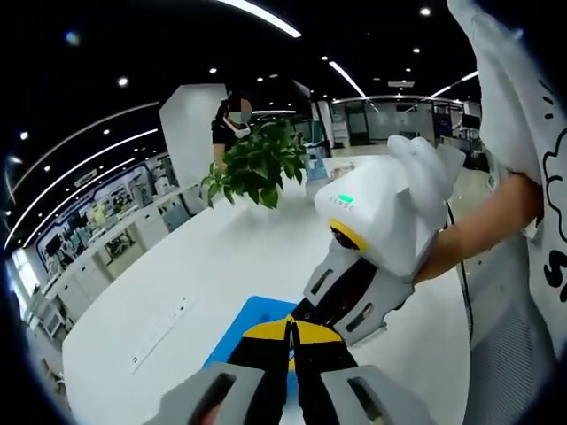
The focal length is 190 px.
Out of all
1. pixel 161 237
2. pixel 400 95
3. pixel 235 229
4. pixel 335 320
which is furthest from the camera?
pixel 400 95

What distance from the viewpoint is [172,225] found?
3029mm

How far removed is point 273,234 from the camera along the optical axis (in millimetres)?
604

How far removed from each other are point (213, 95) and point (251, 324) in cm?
354.9

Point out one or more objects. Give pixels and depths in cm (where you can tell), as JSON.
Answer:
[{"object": "container", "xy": [252, 323]}, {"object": "potted plant", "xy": [261, 165], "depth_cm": 52.6}]

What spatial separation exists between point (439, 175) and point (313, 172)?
2.115 ft

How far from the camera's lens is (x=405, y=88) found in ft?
11.996

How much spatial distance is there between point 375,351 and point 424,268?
0.618 ft

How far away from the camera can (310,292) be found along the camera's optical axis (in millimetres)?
159

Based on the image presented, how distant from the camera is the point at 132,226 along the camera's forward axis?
191.3 centimetres

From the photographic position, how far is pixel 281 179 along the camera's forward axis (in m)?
0.618

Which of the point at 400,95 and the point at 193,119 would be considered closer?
the point at 193,119

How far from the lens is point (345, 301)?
0.145 m

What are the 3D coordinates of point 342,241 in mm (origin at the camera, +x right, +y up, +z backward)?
(29, -8, -108)

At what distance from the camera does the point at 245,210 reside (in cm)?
86.0

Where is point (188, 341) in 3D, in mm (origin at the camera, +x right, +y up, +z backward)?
(-218, -236, -291)

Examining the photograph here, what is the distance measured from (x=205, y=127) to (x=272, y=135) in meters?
2.681

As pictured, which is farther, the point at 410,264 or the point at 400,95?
the point at 400,95
